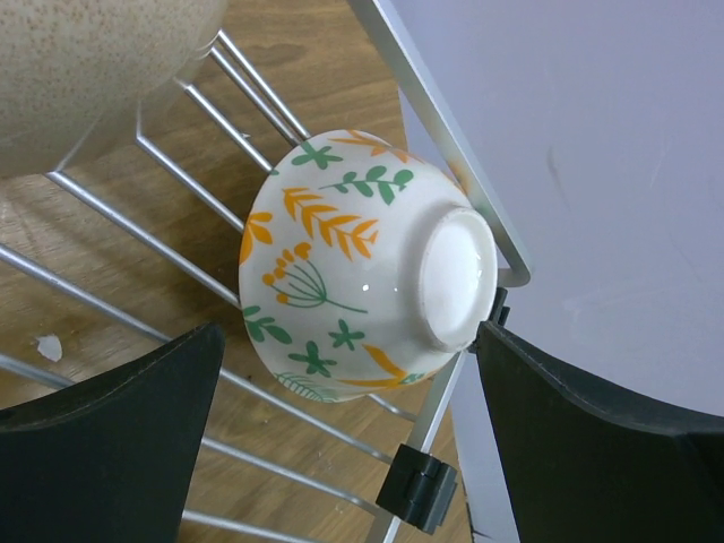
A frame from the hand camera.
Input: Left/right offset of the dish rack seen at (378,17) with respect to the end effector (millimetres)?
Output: 11 mm right
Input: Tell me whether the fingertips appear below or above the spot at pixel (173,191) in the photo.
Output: below
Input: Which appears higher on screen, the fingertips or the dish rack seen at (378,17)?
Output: the dish rack seen at (378,17)
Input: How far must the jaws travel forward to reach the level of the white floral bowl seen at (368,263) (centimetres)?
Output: 1.6 cm
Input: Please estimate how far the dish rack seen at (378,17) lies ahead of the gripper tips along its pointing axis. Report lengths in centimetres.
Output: 6.2 cm
